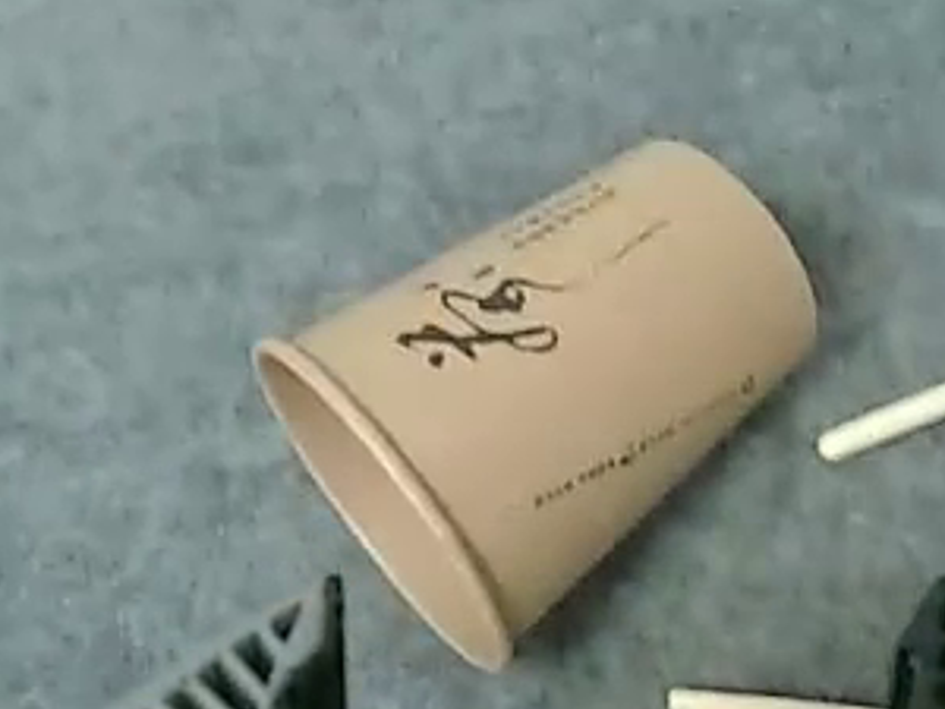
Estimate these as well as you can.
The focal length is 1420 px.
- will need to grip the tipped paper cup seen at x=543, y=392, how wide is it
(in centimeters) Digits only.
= 5.9
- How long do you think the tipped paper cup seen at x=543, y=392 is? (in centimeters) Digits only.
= 10.6
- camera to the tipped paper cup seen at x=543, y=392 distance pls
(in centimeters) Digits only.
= 24.2
